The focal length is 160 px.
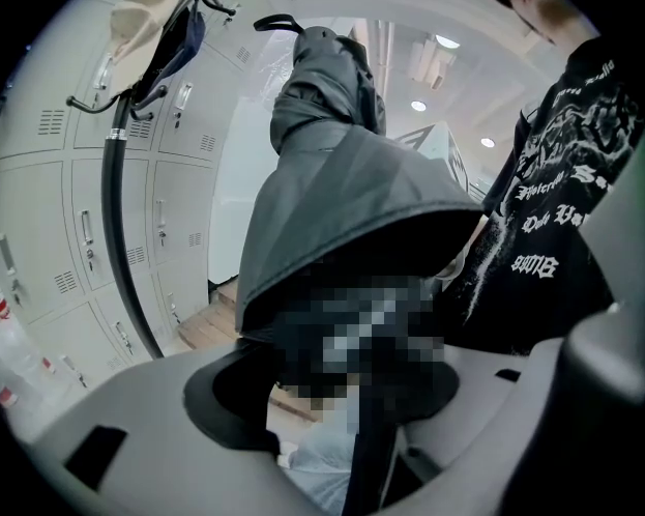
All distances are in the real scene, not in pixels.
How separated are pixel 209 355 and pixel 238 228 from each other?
3.034 feet

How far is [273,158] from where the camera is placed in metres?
0.86

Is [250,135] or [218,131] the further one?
[250,135]

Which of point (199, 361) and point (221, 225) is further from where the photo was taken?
point (221, 225)

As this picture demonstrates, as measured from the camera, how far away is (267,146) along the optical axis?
2.528 feet

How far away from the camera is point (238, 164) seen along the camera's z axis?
2.165 ft

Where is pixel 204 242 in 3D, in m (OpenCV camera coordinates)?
(-0.610, -0.079, 0.694)

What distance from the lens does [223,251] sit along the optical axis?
78.8cm

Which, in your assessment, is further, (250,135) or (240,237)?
(240,237)

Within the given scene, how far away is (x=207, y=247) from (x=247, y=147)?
0.56 metres

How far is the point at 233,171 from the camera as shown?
0.65 meters

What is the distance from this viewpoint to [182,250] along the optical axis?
0.58 m

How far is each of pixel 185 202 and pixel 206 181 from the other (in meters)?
0.13

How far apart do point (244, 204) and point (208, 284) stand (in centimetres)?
54.5

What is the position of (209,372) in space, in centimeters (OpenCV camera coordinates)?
(-4.8, 4.9, 4.9)

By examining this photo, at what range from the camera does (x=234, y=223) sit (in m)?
0.80

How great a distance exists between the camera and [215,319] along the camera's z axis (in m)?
0.80

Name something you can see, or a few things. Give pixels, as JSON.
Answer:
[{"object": "umbrella", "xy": [344, 202]}]
